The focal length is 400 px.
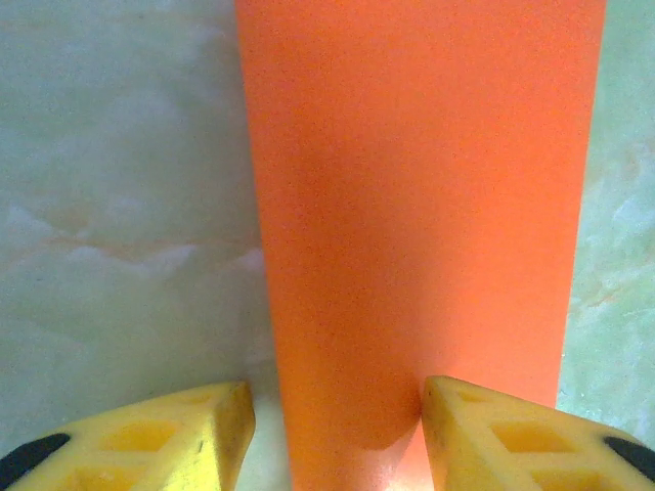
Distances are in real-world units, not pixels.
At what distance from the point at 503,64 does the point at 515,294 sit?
60mm

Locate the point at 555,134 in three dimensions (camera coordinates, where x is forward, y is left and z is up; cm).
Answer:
(10.4, -5.9, 2.9)

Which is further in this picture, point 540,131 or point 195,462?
point 540,131

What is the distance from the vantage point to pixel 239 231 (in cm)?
8.2

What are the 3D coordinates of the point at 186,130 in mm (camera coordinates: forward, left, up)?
(74, 26, 21)

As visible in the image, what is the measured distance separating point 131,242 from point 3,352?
30 mm

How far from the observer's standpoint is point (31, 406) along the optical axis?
7.7 cm

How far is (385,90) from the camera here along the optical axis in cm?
8.4

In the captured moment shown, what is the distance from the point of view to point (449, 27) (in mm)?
86

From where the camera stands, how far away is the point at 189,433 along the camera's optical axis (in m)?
0.066

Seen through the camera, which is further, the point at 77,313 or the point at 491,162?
the point at 491,162

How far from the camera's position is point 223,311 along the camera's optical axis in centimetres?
8.5

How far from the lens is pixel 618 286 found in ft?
0.425

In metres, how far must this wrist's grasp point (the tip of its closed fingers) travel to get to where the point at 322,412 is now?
0.011

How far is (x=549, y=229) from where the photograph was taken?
112mm

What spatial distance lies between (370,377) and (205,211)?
0.055 m

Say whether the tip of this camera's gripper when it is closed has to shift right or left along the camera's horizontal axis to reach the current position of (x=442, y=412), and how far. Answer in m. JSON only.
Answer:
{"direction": "right", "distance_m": 0.022}

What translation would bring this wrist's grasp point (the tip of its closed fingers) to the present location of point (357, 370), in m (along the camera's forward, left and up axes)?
(0.001, -0.006, 0.000)

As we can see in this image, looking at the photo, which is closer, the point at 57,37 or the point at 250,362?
the point at 57,37

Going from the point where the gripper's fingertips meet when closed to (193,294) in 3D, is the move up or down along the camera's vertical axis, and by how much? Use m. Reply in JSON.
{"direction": "up", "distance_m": 0.020}

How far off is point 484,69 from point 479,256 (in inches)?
1.78

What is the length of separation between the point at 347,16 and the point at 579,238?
9.1 centimetres

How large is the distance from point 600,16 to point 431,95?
0.171ft

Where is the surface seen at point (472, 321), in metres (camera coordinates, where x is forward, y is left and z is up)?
(0.108, -0.039, -0.021)

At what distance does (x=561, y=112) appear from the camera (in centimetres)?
10.3
